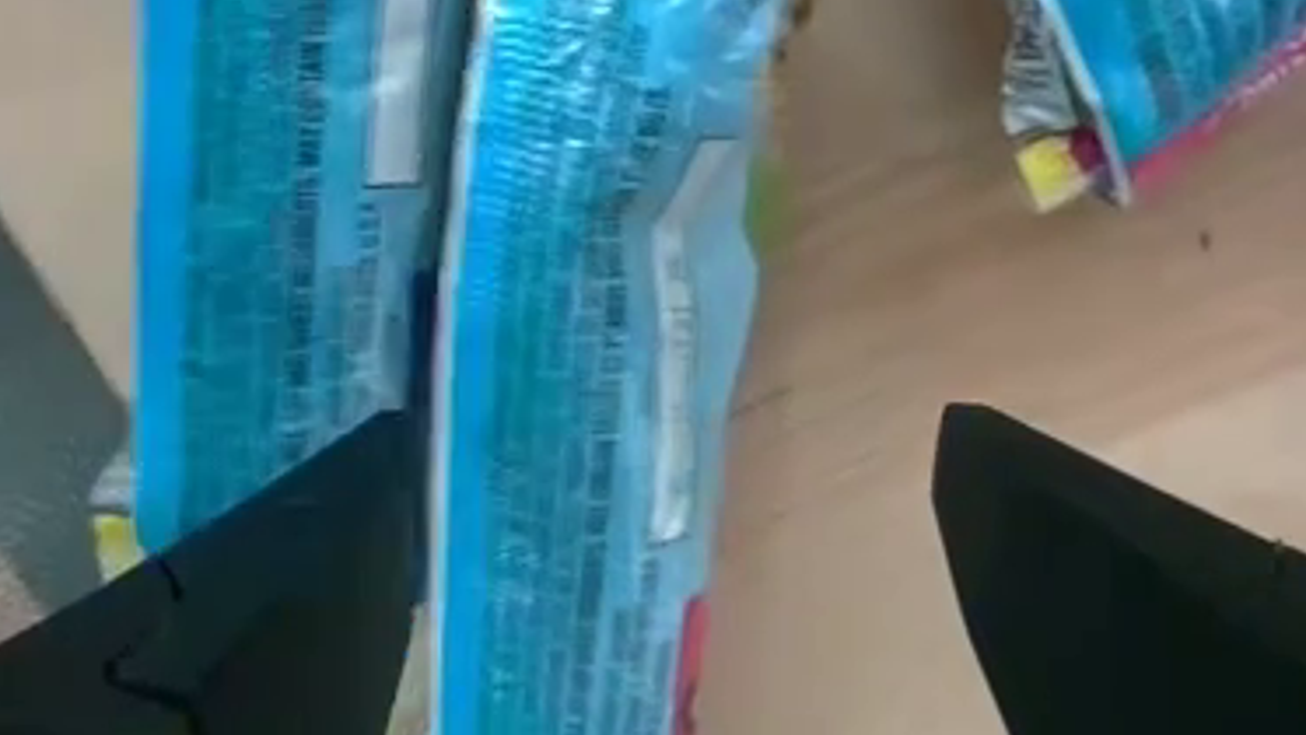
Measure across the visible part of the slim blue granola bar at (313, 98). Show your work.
Actual size ≈ 2.8 cm
Endpoints: (143, 99), (451, 98)
Size in pixels = √((451 - 143)² + (99 - 98)²) = 308 px
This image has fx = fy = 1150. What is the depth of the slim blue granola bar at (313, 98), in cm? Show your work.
Distance from the camera = focal length × actual size / size in pixels = 1150 × 2.8 / 308 = 10.5 cm
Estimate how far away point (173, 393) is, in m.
0.112
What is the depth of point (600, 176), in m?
0.109
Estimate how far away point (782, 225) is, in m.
0.131
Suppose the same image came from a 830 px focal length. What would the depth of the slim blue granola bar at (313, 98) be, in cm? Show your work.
Distance from the camera = focal length × actual size / size in pixels = 830 × 2.8 / 308 = 7.5 cm
